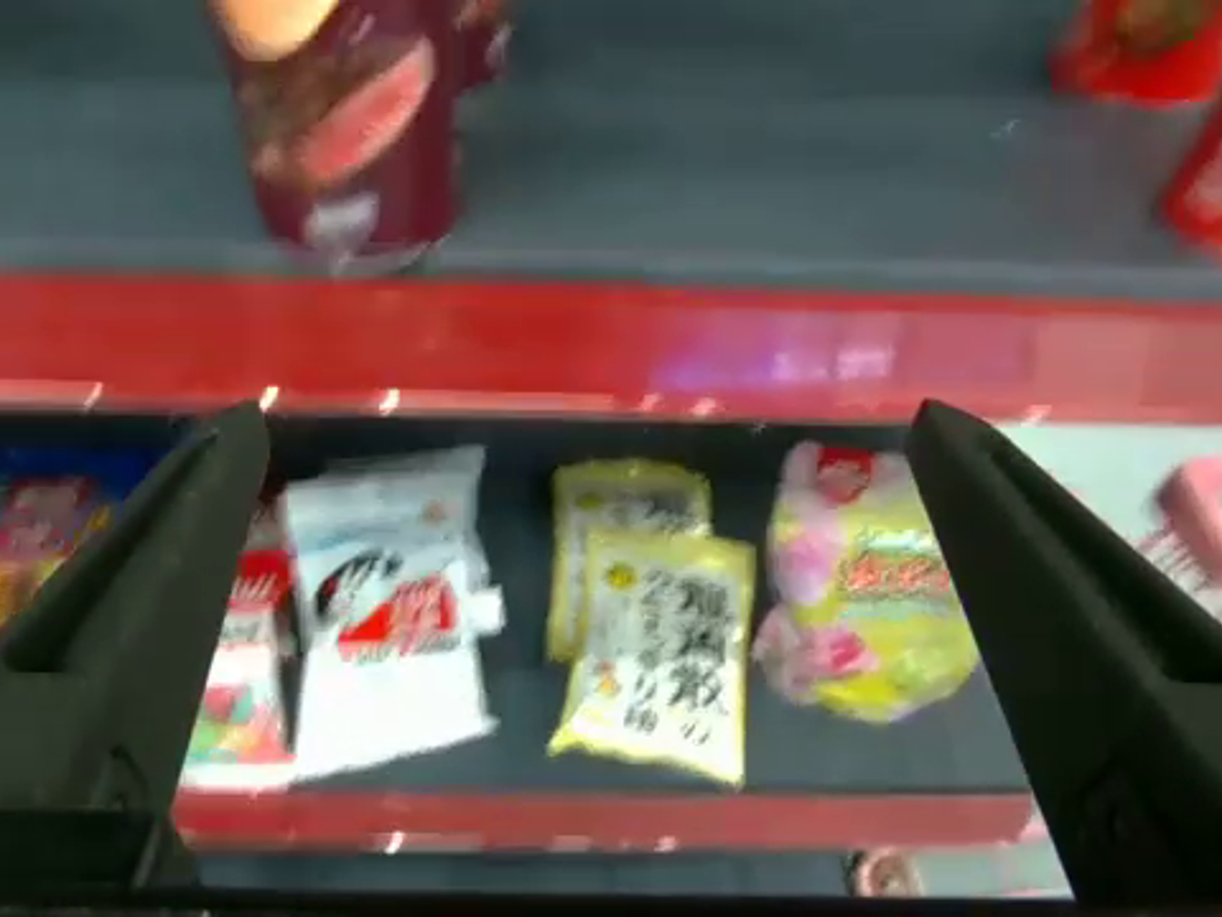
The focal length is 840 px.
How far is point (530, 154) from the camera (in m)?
0.310
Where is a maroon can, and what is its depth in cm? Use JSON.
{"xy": [344, 80], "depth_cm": 21.4}
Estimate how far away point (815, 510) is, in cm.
53.3
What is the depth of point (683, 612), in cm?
63.7
